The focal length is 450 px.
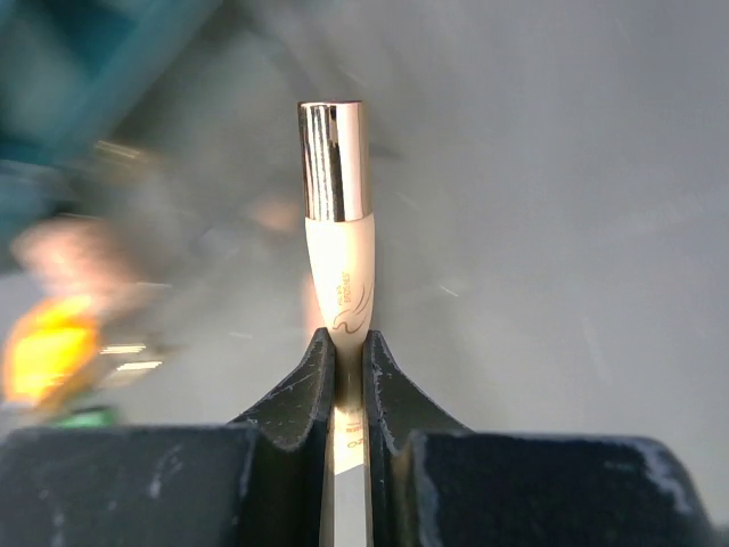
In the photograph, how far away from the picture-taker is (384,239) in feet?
0.962

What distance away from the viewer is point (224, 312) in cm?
35.2

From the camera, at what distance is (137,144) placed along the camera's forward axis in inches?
13.79

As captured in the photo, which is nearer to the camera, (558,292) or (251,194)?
(558,292)

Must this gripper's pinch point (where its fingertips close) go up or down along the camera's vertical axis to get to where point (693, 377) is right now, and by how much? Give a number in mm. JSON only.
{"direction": "down", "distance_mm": 36}

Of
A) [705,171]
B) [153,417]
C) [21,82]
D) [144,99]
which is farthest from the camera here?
[153,417]

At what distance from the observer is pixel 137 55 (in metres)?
0.239

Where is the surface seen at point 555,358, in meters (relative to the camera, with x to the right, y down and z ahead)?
(0.116, 0.049, 0.269)

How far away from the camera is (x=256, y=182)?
0.319 meters

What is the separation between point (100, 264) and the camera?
244 mm

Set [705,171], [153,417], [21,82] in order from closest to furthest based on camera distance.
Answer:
[705,171] < [21,82] < [153,417]

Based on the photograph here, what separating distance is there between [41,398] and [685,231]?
0.393m

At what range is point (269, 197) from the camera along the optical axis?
12.51 inches

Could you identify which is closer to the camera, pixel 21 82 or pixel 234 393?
pixel 21 82

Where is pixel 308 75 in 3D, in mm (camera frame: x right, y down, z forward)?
(-37, -131, 290)

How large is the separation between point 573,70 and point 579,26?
0.021 meters

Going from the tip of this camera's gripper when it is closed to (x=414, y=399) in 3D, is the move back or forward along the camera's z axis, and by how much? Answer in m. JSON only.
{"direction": "back", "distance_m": 0.061}

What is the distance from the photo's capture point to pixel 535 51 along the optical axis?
241mm

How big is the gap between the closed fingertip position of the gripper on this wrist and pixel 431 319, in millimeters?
151

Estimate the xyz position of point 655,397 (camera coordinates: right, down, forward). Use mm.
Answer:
(167, 69, 253)

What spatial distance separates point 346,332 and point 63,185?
31.5 cm

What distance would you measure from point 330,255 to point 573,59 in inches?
8.02

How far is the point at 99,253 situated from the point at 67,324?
2.09 inches

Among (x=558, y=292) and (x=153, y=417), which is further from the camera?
(x=153, y=417)

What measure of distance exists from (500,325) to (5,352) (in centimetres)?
50.5

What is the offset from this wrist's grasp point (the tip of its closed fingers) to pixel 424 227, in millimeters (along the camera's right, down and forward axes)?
(41, -52, 133)

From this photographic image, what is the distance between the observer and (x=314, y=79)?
0.289 m
